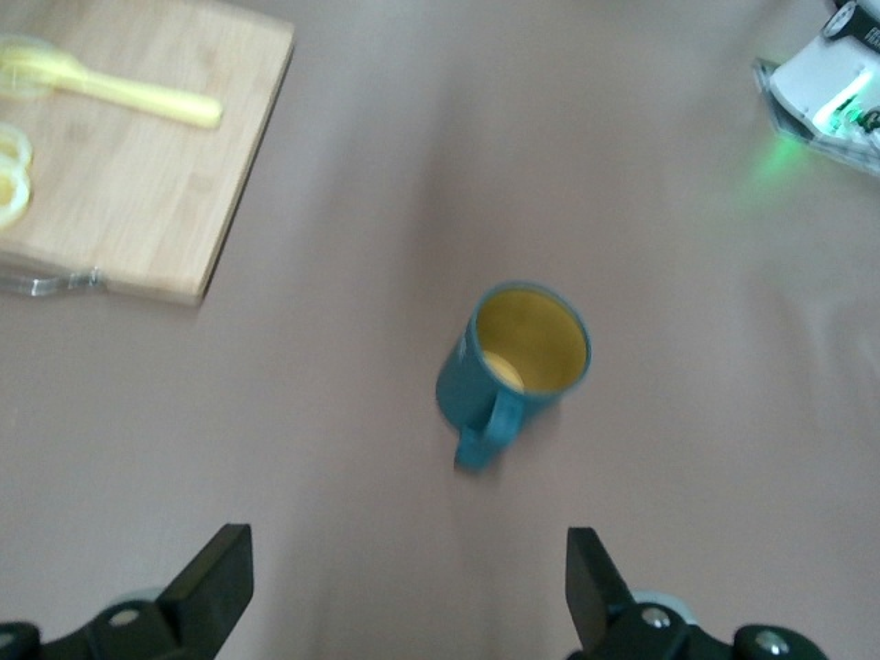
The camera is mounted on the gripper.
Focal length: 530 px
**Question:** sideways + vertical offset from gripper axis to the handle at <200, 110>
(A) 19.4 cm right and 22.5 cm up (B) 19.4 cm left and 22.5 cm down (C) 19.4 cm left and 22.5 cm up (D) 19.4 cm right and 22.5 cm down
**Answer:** C

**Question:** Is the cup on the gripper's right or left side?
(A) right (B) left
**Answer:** A

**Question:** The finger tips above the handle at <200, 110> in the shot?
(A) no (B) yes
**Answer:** A

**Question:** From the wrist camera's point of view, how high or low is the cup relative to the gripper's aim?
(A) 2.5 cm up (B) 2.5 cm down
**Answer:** A

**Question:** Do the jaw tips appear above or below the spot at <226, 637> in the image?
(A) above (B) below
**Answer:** A

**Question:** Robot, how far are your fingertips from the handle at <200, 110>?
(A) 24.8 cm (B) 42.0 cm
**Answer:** B

